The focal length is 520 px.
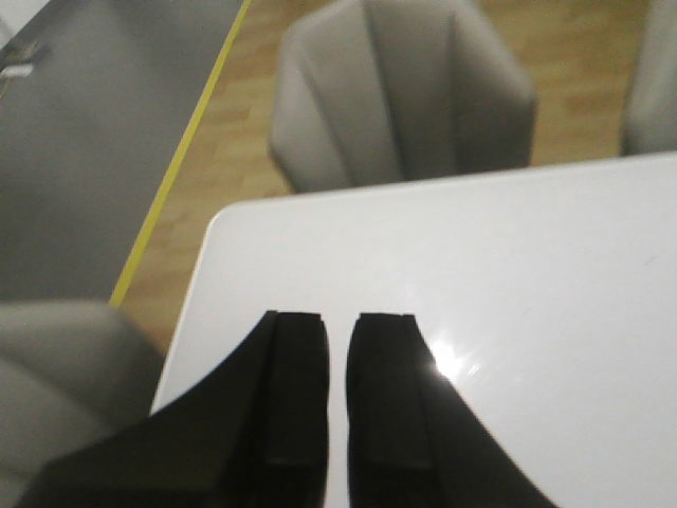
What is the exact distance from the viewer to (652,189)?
0.636 metres

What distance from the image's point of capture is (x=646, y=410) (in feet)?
1.626

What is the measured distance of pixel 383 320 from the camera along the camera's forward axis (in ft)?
0.372

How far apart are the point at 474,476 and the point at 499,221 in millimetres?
631

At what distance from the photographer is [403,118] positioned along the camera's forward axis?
3.232ft

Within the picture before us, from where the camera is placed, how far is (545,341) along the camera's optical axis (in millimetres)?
561

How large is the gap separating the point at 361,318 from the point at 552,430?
0.475 m

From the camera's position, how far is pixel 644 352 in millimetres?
526

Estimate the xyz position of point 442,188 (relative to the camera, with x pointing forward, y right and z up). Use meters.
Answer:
(0.730, 0.145, 0.059)

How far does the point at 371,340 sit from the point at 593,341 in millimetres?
521

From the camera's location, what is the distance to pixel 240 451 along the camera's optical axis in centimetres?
7.0

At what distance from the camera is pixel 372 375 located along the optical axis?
0.092 metres

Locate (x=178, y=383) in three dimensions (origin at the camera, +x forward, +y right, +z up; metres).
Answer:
(0.650, -0.201, -0.191)

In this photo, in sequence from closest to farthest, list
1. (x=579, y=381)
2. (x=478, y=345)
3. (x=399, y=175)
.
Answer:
(x=579, y=381)
(x=478, y=345)
(x=399, y=175)

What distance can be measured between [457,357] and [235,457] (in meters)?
0.539

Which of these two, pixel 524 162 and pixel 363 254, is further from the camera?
pixel 524 162

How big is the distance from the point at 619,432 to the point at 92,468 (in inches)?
21.40

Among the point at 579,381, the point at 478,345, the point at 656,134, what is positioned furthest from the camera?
the point at 656,134

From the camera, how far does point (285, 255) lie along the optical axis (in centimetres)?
73.3

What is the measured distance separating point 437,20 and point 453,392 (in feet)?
2.905

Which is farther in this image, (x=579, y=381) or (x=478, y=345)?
(x=478, y=345)

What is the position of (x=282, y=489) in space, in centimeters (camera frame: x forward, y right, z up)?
(7.5, -0.8, -3.7)

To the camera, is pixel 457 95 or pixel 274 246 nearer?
pixel 274 246
